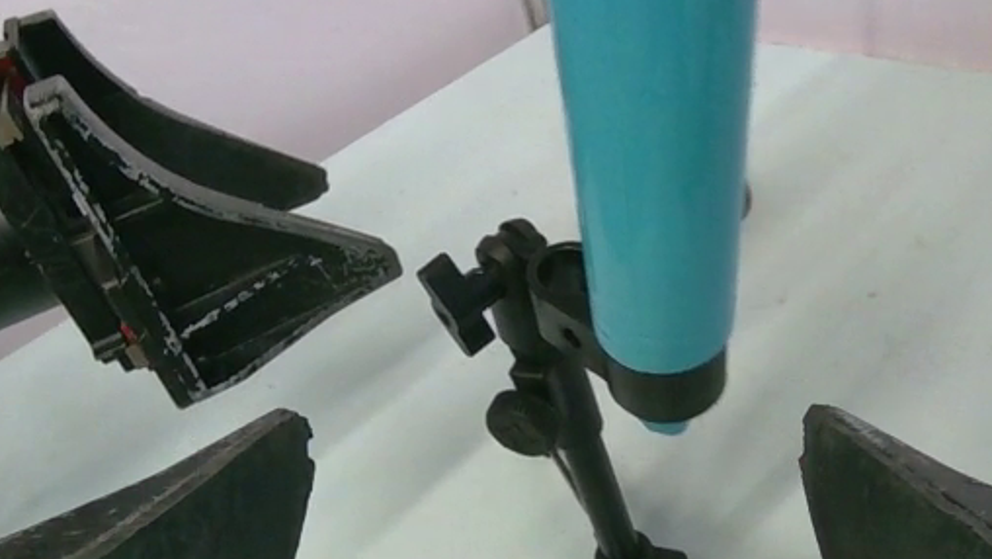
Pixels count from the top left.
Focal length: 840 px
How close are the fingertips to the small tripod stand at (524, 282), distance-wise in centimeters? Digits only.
8.1

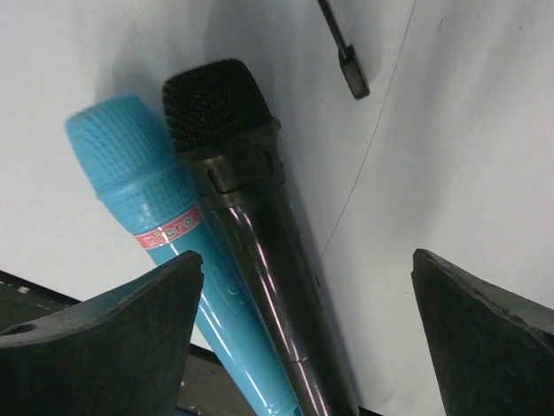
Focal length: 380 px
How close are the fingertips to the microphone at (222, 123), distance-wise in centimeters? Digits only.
6.3

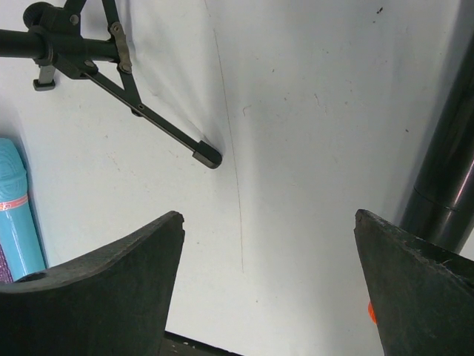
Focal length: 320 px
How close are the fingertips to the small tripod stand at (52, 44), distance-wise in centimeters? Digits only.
16.4

